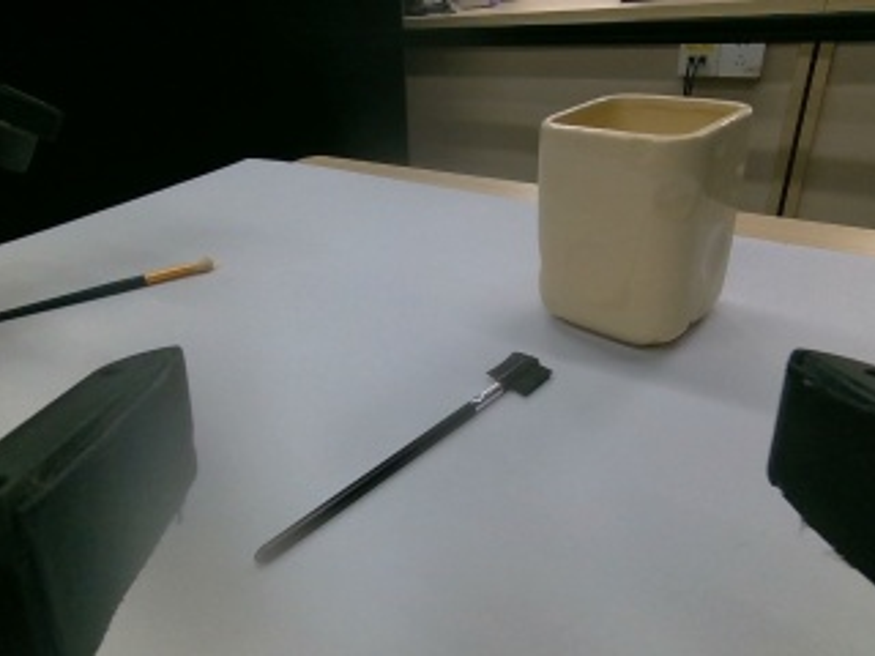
### Suppose a light puff of air blows the black brush at pixel (395, 463) slightly toward the camera's right. Do the black brush at pixel (395, 463) and the gold-ferruled brush at pixel (99, 291) end up further apart or closer together?
Further apart.

### With zero at the image's left edge, would a horizontal ruler reading at the black brush at pixel (395, 463) exceed one at the cup at pixel (641, 217)?
No.

### If this photo were flipped horizontally, left to right, would the cup at pixel (641, 217) be on the right or left side of the gold-ferruled brush at pixel (99, 291)?
Left.

### In a depth map where nearer surfaces are rendered brighter, which of the black brush at pixel (395, 463) or the gold-ferruled brush at pixel (99, 291) would appear brighter?
The black brush.

### Sliding a ruler held flat across the picture from its bottom edge upward, which of the black brush at pixel (395, 463) or the gold-ferruled brush at pixel (99, 291) does the ruler reach first?
The black brush.

